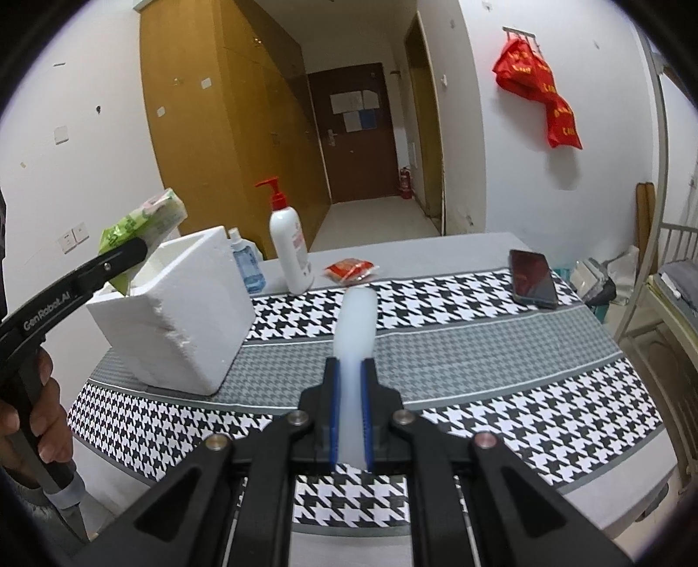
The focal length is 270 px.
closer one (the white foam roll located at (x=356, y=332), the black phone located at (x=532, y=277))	the white foam roll
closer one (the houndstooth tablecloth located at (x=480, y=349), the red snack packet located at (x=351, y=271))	the houndstooth tablecloth
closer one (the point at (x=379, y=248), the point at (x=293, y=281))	the point at (x=293, y=281)
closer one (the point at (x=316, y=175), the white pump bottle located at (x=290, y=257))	the white pump bottle located at (x=290, y=257)
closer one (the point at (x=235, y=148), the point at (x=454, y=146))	the point at (x=235, y=148)
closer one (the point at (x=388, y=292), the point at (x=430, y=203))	the point at (x=388, y=292)
